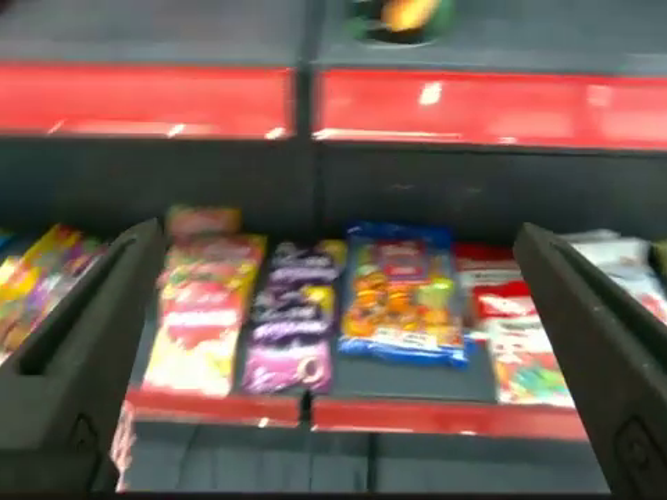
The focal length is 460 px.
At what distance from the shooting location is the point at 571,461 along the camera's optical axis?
895mm

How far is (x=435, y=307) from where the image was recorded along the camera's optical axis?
613 mm

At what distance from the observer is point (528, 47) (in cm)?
27.0

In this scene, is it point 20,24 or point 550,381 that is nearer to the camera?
point 20,24

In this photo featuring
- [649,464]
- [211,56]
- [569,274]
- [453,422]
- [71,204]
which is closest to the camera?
[649,464]

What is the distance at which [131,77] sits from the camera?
26.1 centimetres

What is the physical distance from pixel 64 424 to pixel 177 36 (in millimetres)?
283

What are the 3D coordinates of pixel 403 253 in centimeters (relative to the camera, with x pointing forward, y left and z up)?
(67.0, -10.4, -0.6)

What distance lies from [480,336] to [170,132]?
485mm

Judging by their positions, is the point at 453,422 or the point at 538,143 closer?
the point at 538,143

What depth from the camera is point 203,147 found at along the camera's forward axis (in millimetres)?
632

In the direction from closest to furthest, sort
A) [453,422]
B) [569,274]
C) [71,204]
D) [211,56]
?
[569,274], [211,56], [453,422], [71,204]

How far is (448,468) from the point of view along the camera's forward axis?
87.1 centimetres

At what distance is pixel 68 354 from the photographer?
7.9cm

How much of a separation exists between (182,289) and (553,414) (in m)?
0.502

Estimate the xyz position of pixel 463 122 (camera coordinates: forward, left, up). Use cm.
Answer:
(26.8, -7.6, 7.4)

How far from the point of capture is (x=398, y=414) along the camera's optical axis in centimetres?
55.4

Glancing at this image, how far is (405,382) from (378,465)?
39.6 centimetres

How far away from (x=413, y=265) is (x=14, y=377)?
0.608m

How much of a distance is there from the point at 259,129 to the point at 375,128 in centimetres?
7.0

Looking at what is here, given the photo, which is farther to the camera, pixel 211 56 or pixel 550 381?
pixel 550 381

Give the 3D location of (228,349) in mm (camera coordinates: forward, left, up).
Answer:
(568, 134, -129)

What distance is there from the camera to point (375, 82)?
0.261 meters
